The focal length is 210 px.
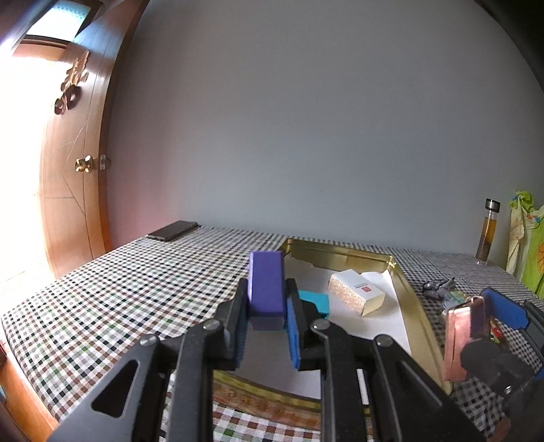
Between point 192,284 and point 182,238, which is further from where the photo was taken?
point 182,238

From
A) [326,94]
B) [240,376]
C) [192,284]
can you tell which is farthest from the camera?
[326,94]

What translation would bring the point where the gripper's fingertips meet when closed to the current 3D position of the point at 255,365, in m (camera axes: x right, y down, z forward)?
(-0.009, 0.081, 0.024)

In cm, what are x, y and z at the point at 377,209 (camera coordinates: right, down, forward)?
(31.2, -6.4, 51.8)

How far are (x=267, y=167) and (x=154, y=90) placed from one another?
53.0 centimetres

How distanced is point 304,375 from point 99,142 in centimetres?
83.8

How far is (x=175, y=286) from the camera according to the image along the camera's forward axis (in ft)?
0.91

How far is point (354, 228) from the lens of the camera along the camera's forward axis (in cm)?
54.6

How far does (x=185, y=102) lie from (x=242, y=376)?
713mm

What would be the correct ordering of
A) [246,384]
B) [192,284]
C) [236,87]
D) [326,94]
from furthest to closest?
[236,87] > [326,94] > [192,284] > [246,384]

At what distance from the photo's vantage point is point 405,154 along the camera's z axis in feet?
1.51

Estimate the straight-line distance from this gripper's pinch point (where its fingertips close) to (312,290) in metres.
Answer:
0.18

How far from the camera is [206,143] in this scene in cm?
56.7

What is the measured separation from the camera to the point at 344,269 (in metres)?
0.34

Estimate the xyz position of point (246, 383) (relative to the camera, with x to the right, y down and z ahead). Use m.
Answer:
(-0.012, 0.089, 0.098)

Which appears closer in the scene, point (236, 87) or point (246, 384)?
point (246, 384)

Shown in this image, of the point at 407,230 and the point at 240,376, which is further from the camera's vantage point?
the point at 407,230

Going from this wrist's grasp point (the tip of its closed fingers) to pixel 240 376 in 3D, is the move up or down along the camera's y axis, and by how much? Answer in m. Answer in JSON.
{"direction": "down", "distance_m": 0.084}

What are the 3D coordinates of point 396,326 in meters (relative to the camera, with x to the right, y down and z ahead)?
(0.159, 0.116, 0.198)

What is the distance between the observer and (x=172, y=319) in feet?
0.68

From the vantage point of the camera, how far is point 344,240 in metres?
0.56

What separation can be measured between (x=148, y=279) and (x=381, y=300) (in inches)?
13.35

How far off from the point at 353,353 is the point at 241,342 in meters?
0.05

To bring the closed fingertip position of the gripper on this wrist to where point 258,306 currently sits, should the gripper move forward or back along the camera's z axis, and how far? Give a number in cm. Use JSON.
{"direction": "back", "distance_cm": 3.3}

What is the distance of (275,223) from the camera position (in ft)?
1.93

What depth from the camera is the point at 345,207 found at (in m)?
0.54

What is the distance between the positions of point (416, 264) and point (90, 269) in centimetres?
70.1
